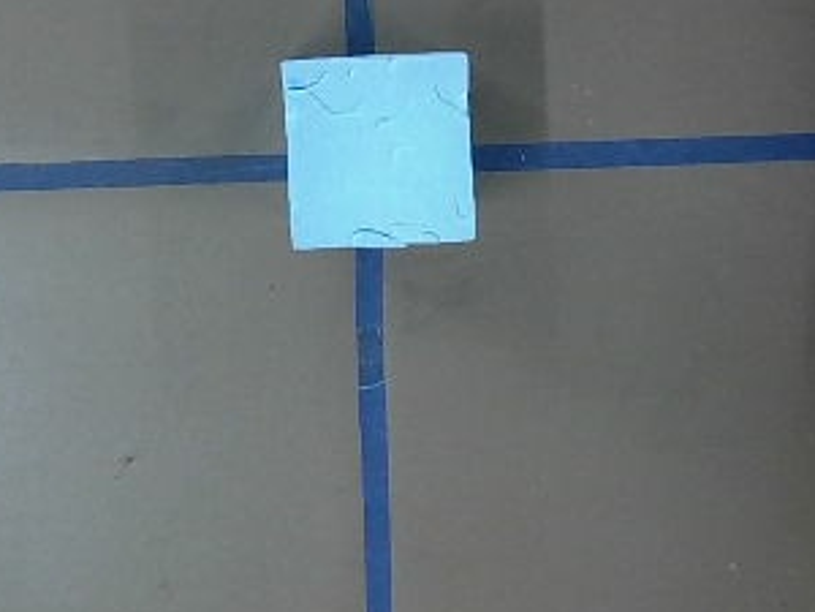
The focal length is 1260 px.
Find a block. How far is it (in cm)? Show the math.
Pixel: (381, 142)
Opposite edges: (375, 55), (383, 245)
Span in pixels = sqrt((383 - 375)^2 + (245 - 55)^2) = 190 px
Actual span ≈ 6.0 cm
Distance from the camera = focal length * actual span / span in pixels = 1260 * 6.0 / 190 = 39.8 cm
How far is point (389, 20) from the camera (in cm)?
45.4
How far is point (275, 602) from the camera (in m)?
0.490
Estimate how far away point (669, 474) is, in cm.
48.4
